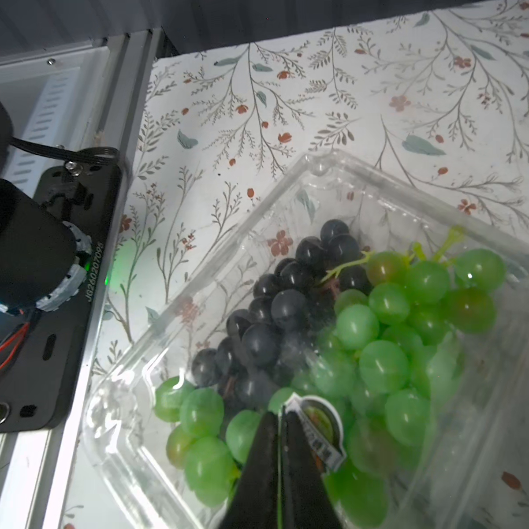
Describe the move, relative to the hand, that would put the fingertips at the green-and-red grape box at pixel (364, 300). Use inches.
Right: 1.5 inches, up: 0.4 inches, forward: 2.2 inches.

